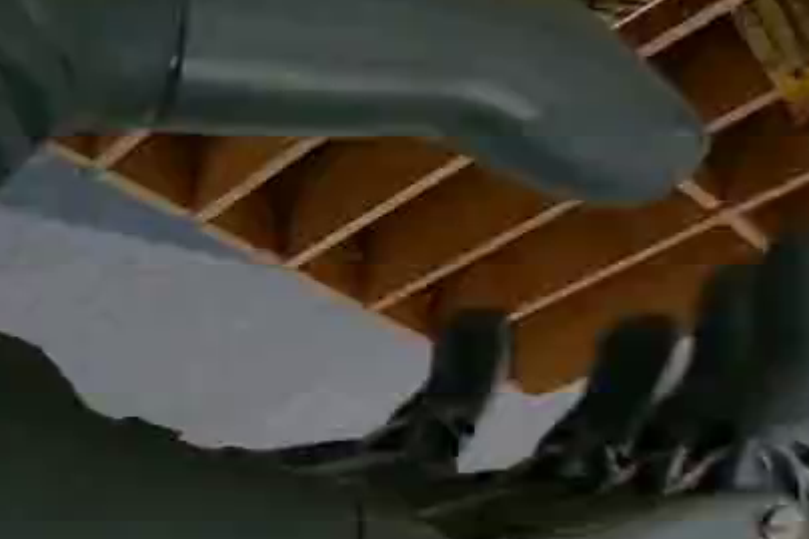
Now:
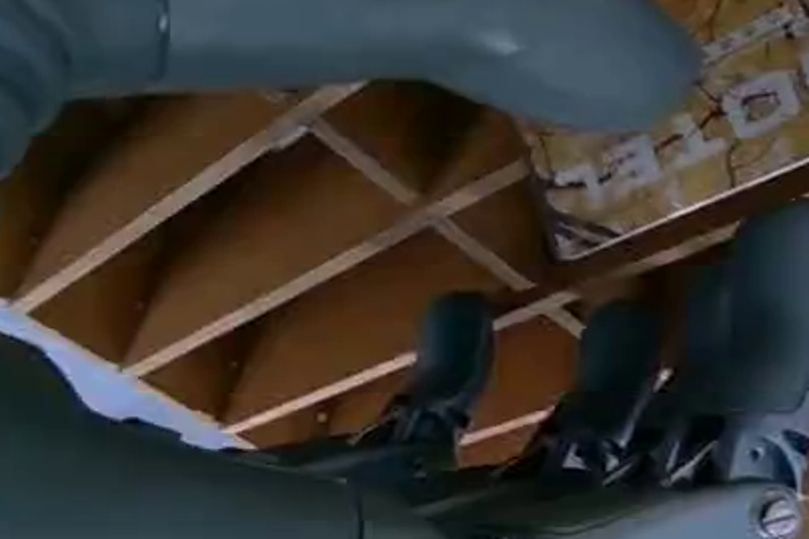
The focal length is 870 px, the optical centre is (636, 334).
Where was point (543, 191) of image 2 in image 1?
out of view
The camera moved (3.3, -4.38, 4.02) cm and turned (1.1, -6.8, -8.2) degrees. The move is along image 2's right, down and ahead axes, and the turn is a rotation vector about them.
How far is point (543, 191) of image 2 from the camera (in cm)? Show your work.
Same point in image 1: out of view, so can't triangulate
Estimated depth: about 13.0 cm
